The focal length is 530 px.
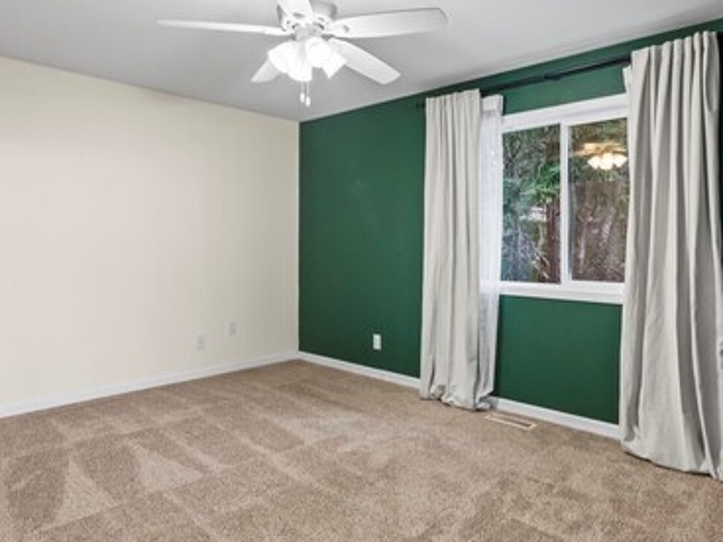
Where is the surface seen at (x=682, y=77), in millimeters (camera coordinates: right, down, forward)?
(1710, -1033, 2706)

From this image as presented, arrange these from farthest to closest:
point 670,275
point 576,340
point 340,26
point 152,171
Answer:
point 152,171 → point 576,340 → point 670,275 → point 340,26

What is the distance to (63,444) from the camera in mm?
3128

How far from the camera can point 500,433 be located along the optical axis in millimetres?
3286

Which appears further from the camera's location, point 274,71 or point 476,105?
point 476,105

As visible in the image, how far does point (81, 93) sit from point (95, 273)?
133 centimetres

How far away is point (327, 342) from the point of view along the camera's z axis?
5040 millimetres

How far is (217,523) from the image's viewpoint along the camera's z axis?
7.48 ft

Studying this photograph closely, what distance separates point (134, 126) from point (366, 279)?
2244mm

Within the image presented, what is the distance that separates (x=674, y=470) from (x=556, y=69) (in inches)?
95.6

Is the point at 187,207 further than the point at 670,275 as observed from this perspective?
Yes

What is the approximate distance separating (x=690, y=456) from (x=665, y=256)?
1.03 metres

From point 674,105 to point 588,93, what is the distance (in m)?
0.59

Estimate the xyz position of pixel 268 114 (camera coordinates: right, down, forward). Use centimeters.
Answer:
(-87, -148, 491)

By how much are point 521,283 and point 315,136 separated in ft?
8.28

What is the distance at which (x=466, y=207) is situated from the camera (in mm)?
3751

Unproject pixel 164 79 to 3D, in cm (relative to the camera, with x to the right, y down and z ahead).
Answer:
(-146, -143, 389)

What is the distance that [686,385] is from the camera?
278 cm

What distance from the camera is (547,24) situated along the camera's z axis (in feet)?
9.19

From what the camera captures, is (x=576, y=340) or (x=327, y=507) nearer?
(x=327, y=507)

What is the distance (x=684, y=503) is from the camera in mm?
2402

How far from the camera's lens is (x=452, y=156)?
12.6ft

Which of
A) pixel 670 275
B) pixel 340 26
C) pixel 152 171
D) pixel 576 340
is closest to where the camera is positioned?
pixel 340 26
